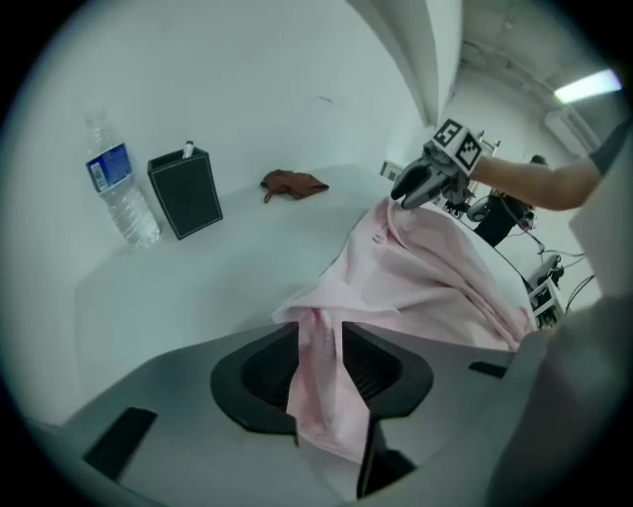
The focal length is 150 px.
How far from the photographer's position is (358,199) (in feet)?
1.27

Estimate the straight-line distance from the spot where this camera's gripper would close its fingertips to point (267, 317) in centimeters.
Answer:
8.2

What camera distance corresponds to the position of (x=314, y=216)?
0.966 feet

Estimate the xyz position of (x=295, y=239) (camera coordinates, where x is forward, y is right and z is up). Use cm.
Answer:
(24.2, -4.1, 2.1)

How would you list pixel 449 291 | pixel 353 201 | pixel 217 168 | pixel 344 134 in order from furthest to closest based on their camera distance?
pixel 344 134, pixel 353 201, pixel 217 168, pixel 449 291

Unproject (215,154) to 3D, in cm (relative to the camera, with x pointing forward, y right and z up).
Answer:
(22.7, -20.6, 19.0)

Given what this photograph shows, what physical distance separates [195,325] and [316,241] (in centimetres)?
20.4

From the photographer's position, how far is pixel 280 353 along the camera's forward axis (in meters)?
0.07

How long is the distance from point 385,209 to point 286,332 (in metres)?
0.32

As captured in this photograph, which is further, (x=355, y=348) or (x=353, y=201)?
(x=353, y=201)

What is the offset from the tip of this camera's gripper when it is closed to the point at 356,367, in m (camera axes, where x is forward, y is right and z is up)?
(-0.030, 0.015, -0.021)

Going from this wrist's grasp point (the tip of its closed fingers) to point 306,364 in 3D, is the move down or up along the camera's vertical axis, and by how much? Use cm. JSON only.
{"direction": "down", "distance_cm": 5.9}

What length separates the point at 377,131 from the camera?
66.4 cm

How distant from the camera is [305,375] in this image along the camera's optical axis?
0.12 meters

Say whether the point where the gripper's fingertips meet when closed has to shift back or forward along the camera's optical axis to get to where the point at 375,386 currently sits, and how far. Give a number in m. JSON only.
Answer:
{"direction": "back", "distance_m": 0.048}

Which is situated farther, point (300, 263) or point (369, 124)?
point (369, 124)

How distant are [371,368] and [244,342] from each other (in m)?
0.07

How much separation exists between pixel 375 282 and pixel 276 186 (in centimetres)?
29.2

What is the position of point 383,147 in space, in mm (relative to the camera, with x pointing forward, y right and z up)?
(844, 424, 709)

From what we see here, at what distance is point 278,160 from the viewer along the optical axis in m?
0.36

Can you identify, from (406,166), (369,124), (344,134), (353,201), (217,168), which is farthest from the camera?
(369,124)

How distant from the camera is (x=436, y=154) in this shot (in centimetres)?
21.2

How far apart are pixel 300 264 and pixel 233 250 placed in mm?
102

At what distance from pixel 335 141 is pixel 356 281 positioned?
1.764 feet

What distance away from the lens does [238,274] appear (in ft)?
0.59

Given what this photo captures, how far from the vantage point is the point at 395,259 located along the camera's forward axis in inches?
9.00

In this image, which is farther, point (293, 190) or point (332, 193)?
point (332, 193)
